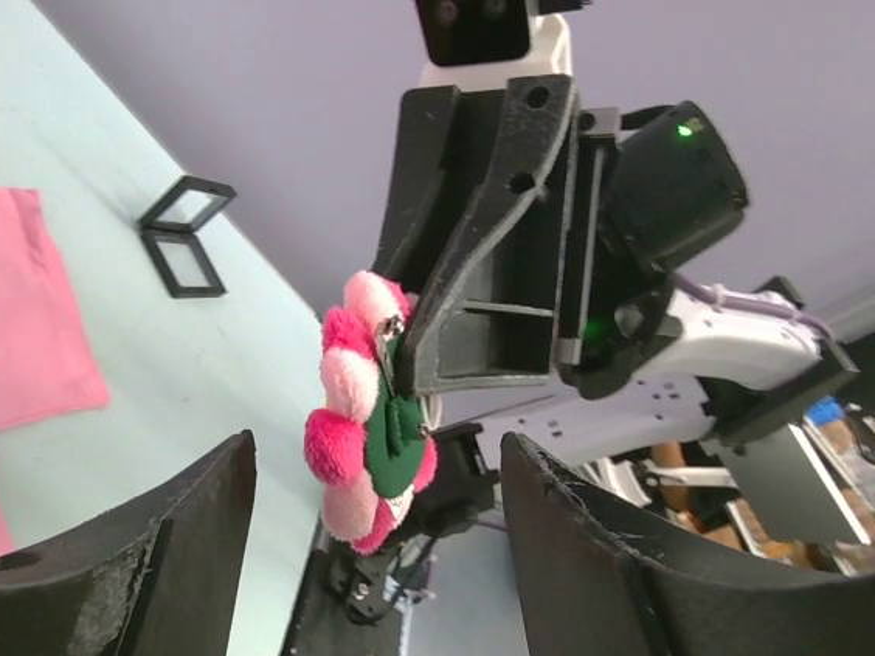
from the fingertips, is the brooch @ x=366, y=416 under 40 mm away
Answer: Yep
